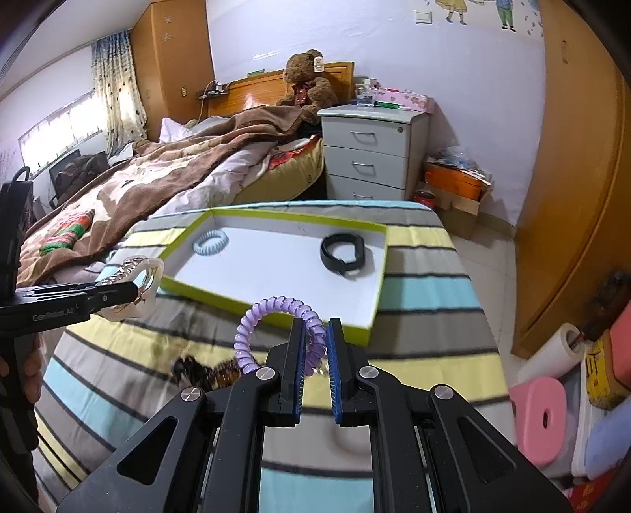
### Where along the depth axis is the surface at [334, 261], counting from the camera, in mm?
About 271 mm from the camera.

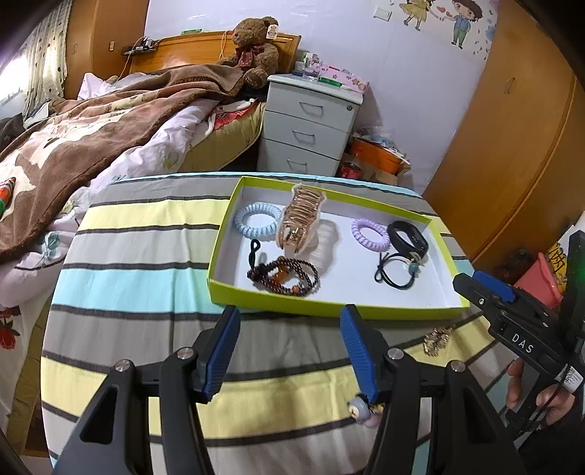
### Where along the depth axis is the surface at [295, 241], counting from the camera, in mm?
About 194 mm from the camera.

